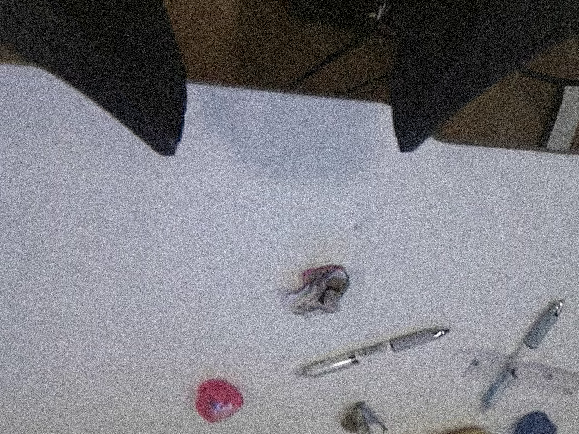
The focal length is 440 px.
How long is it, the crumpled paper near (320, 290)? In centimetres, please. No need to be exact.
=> 5cm.
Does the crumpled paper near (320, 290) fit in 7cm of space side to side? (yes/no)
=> Yes.
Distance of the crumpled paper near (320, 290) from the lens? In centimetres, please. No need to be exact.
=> 35cm.
